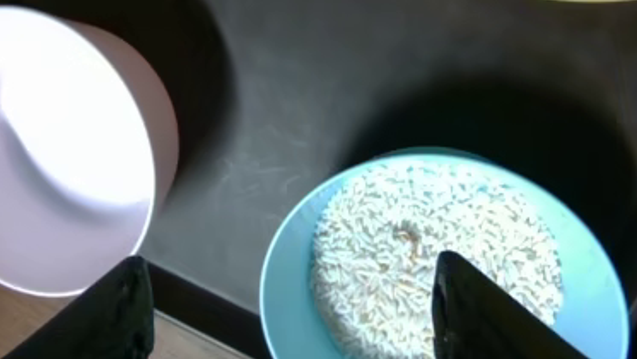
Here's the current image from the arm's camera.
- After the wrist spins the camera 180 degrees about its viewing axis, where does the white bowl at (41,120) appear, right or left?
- Right
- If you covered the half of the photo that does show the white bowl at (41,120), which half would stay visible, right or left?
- Right
